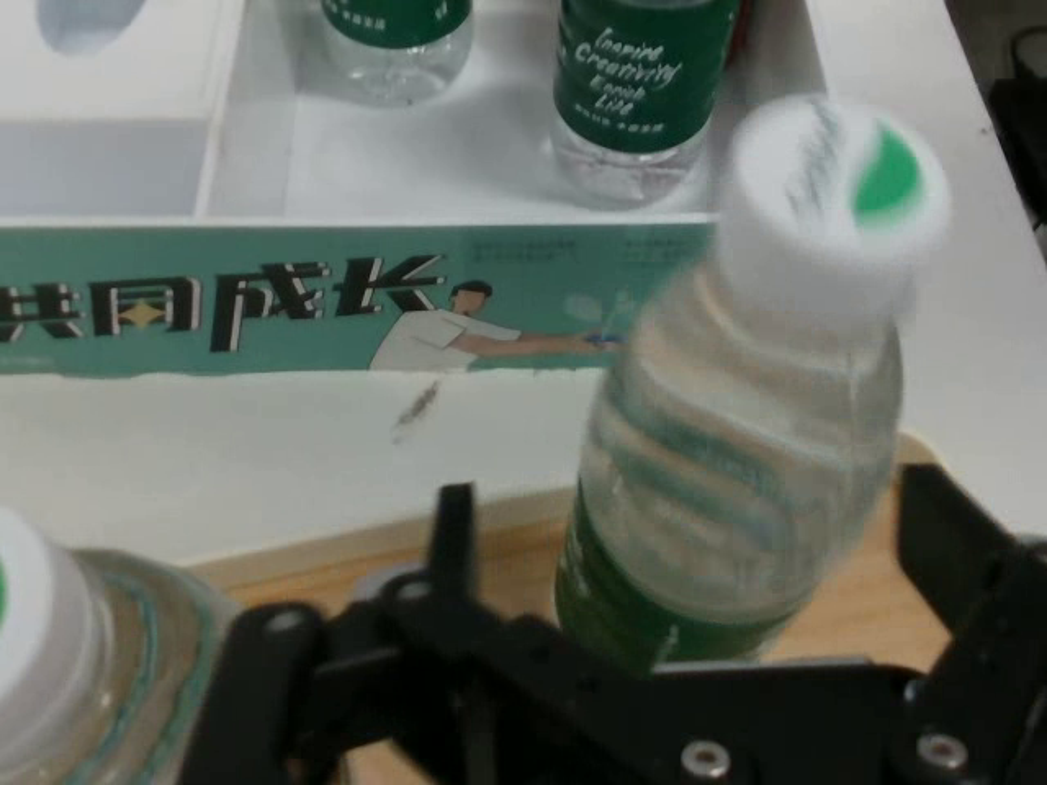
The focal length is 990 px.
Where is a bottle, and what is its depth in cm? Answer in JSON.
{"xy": [642, 61], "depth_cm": 32.2}
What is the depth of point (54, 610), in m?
0.119
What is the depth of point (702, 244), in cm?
30.0
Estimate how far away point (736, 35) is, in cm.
40.5
